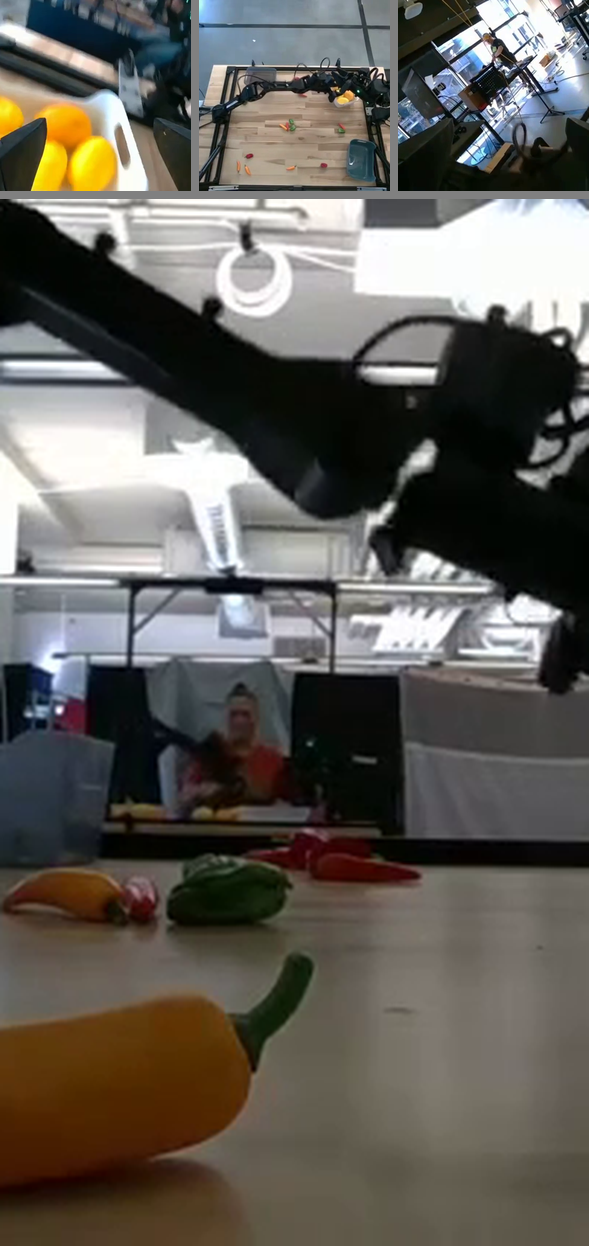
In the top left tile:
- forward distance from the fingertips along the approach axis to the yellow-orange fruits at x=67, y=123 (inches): 3
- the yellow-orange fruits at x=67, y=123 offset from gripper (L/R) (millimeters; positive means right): -34
